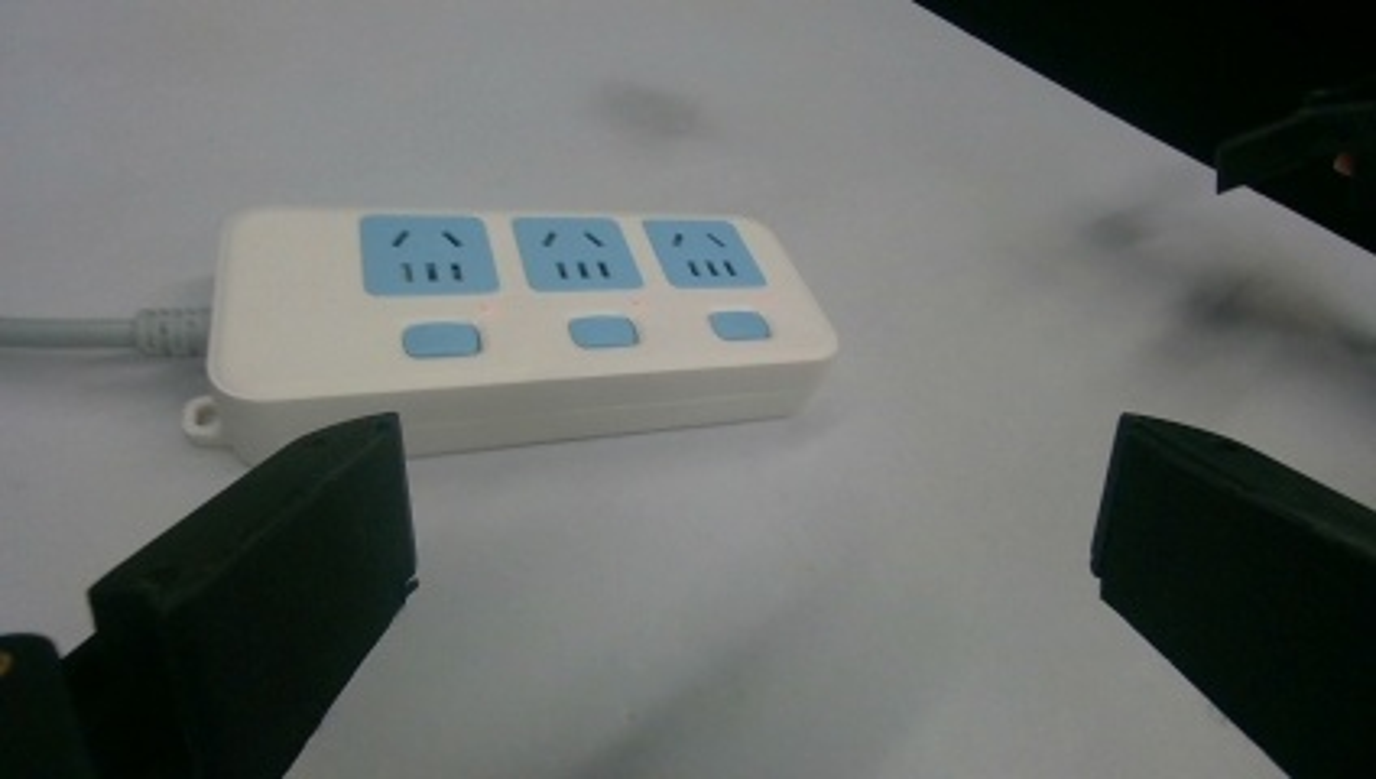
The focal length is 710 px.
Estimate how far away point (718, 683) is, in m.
0.169
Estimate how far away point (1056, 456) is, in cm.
25.5
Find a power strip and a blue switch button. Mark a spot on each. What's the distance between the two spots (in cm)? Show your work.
Power strip: at (527, 329), depth ≈ 18.6 cm
Blue switch button: at (436, 339), depth ≈ 17.5 cm
Offset in the image plane ≈ 2.0 cm
Depth offset = 18.6 - 17.5 = 1.1 cm
Distance = √(offset in the image plane² + depth offset²) = √(2.0² + 1.1²) = 2.3 cm
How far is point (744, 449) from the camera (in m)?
0.220
